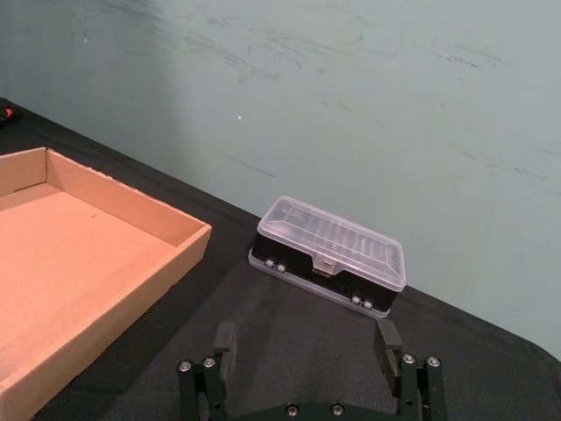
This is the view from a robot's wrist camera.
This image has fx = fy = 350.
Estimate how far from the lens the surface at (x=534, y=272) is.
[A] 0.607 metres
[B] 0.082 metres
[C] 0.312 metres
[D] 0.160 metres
A
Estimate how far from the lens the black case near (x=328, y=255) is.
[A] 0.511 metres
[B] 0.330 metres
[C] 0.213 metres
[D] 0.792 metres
B
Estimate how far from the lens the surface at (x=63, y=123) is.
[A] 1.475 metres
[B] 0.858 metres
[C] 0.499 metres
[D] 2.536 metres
B
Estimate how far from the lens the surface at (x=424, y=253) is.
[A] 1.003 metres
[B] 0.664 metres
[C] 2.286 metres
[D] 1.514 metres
B
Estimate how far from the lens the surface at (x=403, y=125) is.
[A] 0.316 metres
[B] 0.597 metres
B
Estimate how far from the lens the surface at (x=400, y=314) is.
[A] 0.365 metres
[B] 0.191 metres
A
